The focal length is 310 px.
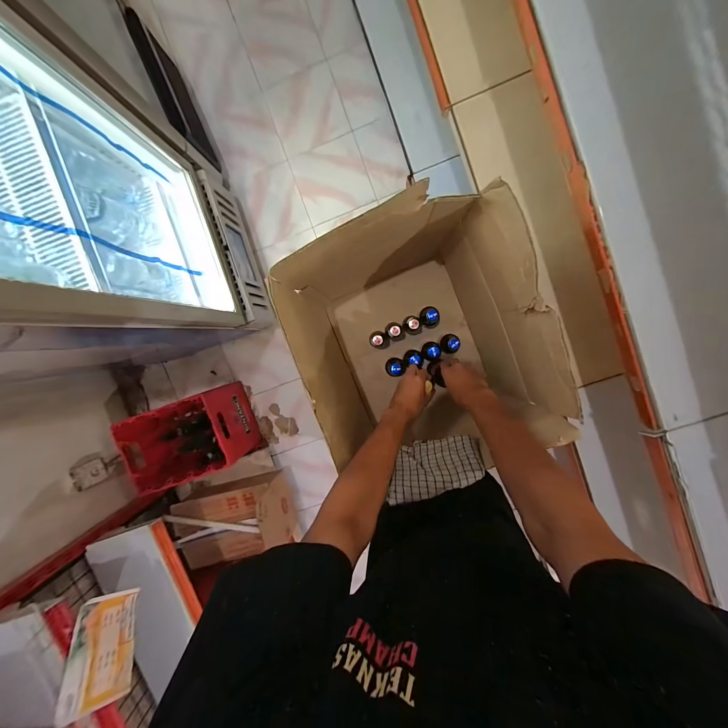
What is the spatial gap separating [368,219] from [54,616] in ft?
3.360

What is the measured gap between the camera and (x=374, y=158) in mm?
1240

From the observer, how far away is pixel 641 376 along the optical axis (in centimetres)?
54.7

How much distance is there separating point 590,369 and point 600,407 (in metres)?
0.113

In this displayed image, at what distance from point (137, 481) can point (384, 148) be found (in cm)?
163.6

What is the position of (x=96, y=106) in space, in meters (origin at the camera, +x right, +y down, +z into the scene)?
(-0.614, -0.590, 0.701)

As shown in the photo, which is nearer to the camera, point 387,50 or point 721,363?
point 721,363

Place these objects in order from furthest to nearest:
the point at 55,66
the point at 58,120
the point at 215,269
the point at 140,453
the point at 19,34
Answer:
the point at 140,453 → the point at 215,269 → the point at 58,120 → the point at 55,66 → the point at 19,34

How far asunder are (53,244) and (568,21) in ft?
3.602

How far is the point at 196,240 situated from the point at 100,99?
0.368 m

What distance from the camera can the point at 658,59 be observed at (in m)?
0.518

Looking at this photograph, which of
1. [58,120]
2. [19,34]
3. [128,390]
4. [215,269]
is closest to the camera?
[19,34]

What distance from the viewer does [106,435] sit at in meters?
1.193

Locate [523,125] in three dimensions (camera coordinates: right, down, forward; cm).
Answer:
(43.0, -64.3, 82.4)

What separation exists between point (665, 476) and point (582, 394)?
372 mm

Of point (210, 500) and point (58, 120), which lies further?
point (210, 500)

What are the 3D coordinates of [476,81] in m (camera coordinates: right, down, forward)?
(0.297, -0.746, 0.808)

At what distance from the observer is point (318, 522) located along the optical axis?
0.363 meters

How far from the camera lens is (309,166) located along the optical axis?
4.307ft

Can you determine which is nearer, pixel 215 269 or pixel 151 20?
pixel 215 269

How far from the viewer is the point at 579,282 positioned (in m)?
0.829

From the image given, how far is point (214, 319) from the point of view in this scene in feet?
2.958

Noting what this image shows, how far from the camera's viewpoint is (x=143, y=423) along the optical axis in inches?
46.41
